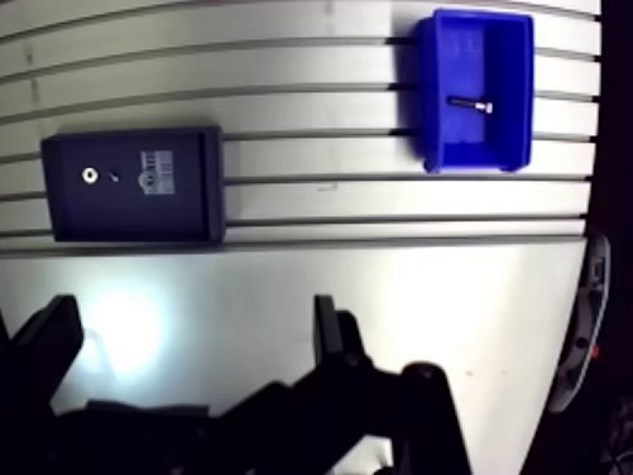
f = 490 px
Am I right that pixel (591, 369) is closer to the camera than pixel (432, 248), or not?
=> No.
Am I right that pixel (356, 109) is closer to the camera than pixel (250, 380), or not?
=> Yes.
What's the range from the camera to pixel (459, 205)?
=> About 54.8 cm.
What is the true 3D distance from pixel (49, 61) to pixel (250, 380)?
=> About 47.4 cm.
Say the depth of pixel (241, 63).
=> About 48.3 cm.
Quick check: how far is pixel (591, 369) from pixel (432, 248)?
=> About 175.7 cm.
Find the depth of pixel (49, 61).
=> About 46.7 cm.
